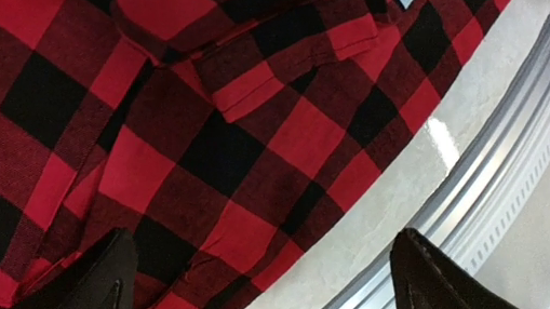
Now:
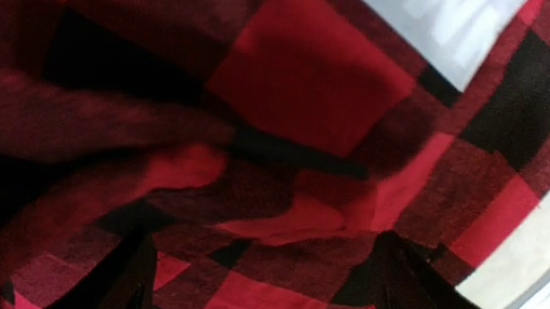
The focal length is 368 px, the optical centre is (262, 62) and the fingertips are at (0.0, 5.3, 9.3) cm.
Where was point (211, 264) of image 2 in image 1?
[289, 91]
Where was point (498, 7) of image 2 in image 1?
out of view
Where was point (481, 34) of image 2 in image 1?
out of view
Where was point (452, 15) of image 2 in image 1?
out of view
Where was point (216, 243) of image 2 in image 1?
[303, 69]
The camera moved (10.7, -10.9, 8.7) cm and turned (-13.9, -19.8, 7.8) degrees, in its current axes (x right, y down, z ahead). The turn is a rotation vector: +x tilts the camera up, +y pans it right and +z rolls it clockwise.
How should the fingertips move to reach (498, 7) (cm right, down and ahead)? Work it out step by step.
In image 1: out of view, so can't triangulate
Estimated depth ≈ 7.8 cm
Right of the camera ≈ 5.9 cm
Down from the camera ≈ -1.4 cm
Offset = (right, down, depth) - fingertips = (5.9, -1.4, 7.8) - (0.0, 5.3, 9.3) = (5.9, -6.7, -1.5) cm
Between the fingers? no
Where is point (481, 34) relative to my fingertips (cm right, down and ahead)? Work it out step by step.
In image 1: out of view, so can't triangulate
Estimated depth ≈ 7.9 cm
Right of the camera ≈ 5.4 cm
Down from the camera ≈ -0.7 cm
Offset = (right, down, depth) - fingertips = (5.4, -0.7, 7.9) - (0.0, 5.3, 9.3) = (5.4, -6.0, -1.4) cm
Between the fingers? no
